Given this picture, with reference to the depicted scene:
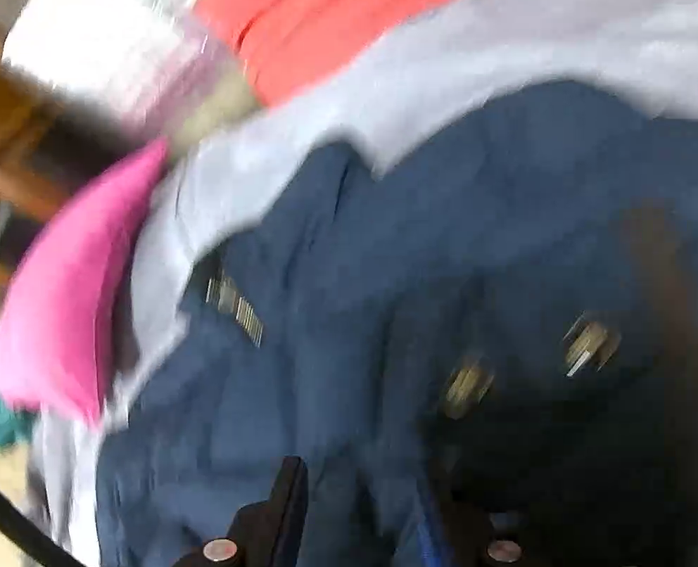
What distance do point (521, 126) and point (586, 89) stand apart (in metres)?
0.039

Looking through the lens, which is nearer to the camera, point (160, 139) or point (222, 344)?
point (222, 344)

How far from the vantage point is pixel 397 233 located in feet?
0.723

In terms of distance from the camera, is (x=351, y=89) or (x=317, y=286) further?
(x=351, y=89)

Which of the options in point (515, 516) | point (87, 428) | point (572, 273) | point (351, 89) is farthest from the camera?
point (87, 428)

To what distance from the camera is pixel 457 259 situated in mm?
173

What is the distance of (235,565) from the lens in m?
0.067

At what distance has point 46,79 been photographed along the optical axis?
72.0 centimetres

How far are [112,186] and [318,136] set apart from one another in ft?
1.089

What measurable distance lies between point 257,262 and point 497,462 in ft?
0.690

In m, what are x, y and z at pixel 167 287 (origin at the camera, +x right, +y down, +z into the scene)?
(-0.226, 0.000, 0.507)

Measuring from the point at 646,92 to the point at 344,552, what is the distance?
27.1 centimetres

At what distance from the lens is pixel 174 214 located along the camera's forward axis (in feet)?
1.758

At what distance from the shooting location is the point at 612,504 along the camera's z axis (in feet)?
0.276

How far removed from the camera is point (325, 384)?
16.0 cm

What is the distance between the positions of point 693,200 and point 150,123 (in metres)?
0.997

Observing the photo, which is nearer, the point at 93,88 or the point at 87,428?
the point at 87,428

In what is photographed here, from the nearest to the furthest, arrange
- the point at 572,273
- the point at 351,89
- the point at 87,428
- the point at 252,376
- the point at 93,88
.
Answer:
1. the point at 572,273
2. the point at 252,376
3. the point at 351,89
4. the point at 87,428
5. the point at 93,88

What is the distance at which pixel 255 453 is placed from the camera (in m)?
0.166

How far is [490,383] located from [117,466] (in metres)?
0.307

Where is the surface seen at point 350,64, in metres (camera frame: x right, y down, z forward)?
(0.001, -0.299, 0.533)

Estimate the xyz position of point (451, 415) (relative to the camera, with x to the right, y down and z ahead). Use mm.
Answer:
(32, 41, 128)

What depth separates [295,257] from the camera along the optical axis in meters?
0.271
